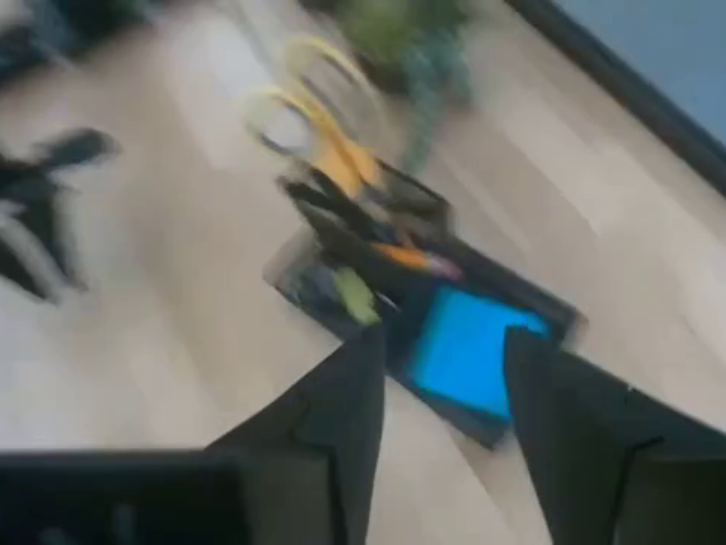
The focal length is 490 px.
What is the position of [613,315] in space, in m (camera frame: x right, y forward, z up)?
(0.183, 0.345, -0.031)

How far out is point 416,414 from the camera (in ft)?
1.148

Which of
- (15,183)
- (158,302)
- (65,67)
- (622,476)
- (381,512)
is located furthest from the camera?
(65,67)

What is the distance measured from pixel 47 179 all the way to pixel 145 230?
0.307 feet

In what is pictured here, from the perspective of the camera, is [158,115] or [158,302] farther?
[158,115]

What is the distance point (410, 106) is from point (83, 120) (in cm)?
33.2

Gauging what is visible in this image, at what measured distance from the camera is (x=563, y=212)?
382 millimetres

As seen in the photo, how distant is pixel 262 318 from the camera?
0.402m

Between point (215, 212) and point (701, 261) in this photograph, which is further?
point (215, 212)

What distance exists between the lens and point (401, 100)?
453 mm

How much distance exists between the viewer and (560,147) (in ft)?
1.322

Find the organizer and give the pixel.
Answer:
(415,327)

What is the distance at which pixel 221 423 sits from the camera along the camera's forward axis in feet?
1.236

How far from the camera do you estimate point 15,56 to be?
55.5 cm

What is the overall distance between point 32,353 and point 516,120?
456mm

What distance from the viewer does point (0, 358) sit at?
43.8 cm

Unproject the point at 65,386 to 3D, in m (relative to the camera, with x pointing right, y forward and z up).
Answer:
(-0.237, 0.415, -0.092)

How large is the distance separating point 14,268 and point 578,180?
437 mm
